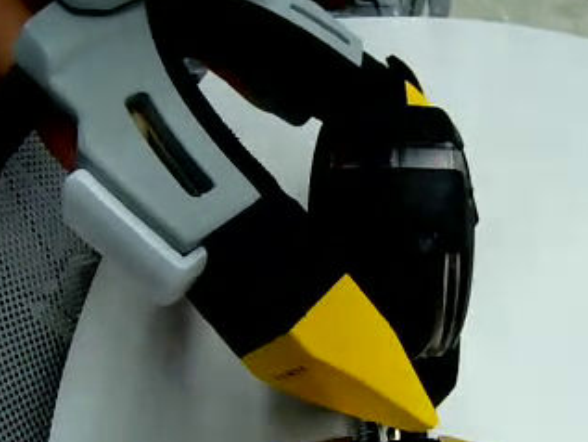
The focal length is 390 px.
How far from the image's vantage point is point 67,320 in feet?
0.667

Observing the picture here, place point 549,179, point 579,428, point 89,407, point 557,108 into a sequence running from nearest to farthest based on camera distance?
1. point 579,428
2. point 89,407
3. point 549,179
4. point 557,108

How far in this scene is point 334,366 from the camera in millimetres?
80

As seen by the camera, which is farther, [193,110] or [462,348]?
[462,348]

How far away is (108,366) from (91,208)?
0.433 ft

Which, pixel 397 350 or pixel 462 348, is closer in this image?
pixel 397 350

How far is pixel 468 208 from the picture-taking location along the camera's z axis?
0.092 meters

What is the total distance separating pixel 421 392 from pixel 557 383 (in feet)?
0.283

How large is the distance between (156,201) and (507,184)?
19.4cm

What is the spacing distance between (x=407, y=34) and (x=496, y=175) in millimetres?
223

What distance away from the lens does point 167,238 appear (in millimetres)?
76

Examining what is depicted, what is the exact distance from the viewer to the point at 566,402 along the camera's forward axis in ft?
0.391

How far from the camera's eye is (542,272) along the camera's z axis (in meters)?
0.161

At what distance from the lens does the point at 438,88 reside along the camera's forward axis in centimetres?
27.4

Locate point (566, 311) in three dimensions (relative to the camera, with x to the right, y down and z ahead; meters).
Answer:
(0.123, 0.041, 0.145)

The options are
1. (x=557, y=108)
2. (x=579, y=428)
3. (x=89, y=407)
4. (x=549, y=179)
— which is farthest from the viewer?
(x=557, y=108)

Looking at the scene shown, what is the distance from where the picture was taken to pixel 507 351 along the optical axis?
14.0 cm

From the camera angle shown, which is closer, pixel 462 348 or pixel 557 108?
pixel 462 348

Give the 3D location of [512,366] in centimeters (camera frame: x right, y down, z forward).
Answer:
(8.8, 6.1, 13.6)

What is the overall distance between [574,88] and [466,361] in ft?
0.887

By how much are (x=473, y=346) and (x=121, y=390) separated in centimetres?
16.1

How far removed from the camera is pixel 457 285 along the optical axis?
9.3cm

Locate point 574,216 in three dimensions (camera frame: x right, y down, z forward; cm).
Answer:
(15.3, -0.4, 17.7)
